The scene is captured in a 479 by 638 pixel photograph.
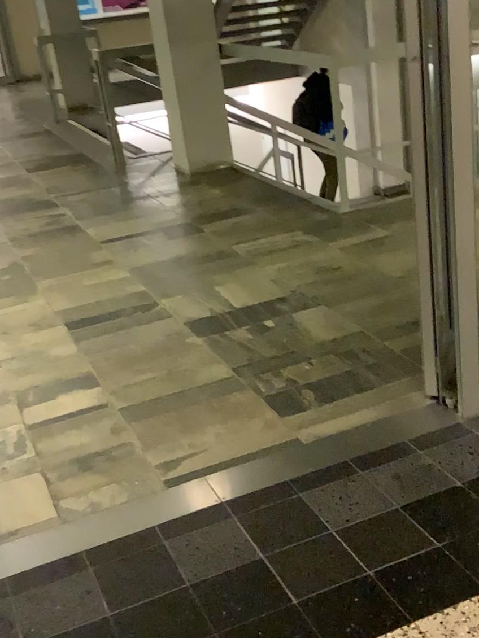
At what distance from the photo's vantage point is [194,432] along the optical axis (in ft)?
9.55

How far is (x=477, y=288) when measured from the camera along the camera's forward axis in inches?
131

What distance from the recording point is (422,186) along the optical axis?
2672 millimetres

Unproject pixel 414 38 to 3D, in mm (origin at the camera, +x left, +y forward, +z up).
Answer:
(-485, 2467, 779)

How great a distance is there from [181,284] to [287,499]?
2.01m

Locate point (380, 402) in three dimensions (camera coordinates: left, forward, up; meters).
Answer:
(-0.46, 2.93, -0.27)

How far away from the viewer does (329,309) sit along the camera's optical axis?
3.78 meters

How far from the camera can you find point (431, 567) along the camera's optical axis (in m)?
2.13

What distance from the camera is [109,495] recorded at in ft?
8.63

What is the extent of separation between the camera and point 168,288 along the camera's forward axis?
169 inches

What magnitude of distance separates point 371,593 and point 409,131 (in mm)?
1332

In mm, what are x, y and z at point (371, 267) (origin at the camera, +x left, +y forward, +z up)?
(-629, 4232, 247)

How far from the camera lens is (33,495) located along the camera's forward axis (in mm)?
2687

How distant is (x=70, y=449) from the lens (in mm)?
2921
